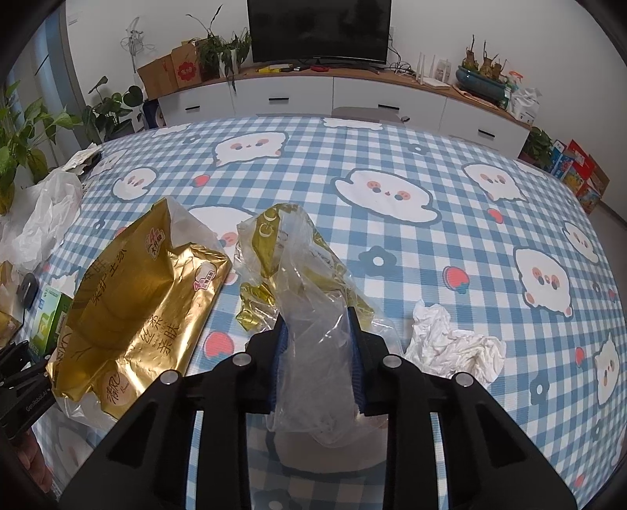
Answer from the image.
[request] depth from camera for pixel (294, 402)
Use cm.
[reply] 8.6 centimetres.
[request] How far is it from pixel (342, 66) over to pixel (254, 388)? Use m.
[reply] Roughly 1.422 metres.
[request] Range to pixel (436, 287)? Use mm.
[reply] Estimated at 173 millimetres.
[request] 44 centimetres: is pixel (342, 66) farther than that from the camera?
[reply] yes
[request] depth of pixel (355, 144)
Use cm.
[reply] 28.9 centimetres, roughly.
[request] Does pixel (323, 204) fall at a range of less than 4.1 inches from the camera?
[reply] no
